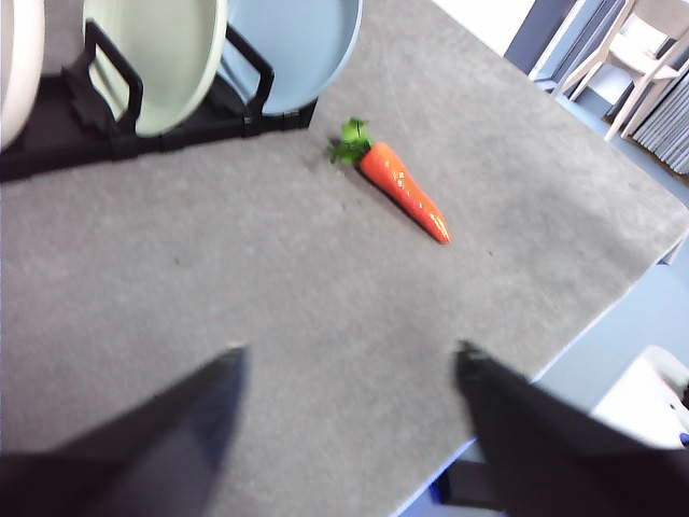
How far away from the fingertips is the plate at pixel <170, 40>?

Close to 0.439 meters.

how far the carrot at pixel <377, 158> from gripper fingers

Estimated at 0.449 meters.

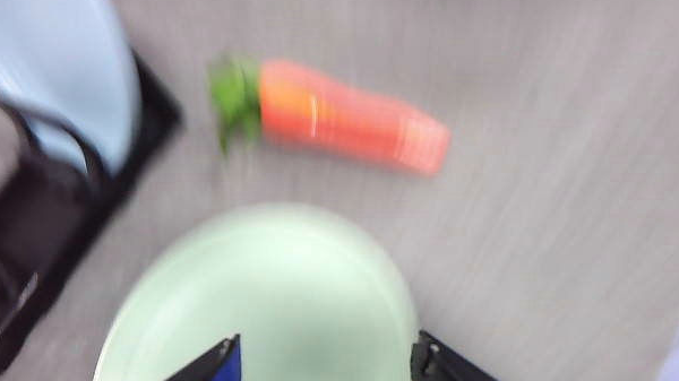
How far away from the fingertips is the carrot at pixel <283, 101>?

Close to 0.275 meters.

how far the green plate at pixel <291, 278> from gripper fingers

Estimated at 0.221 meters.

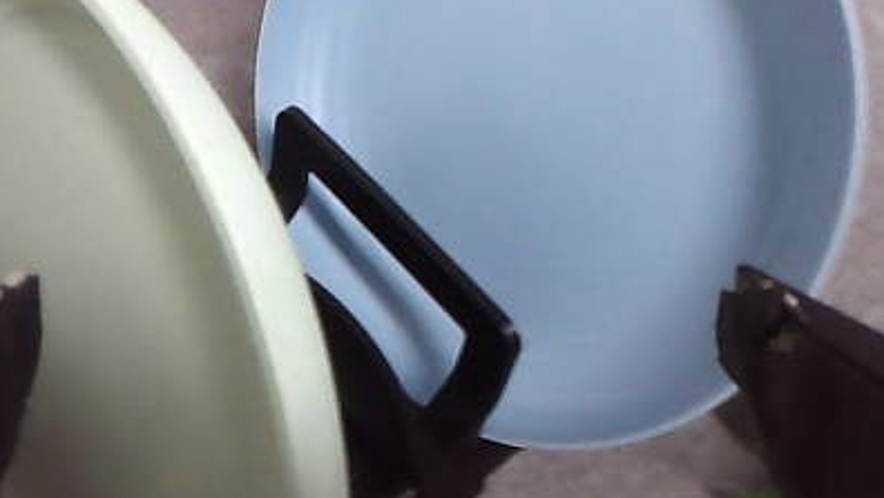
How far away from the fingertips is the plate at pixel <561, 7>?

Close to 0.207 meters.

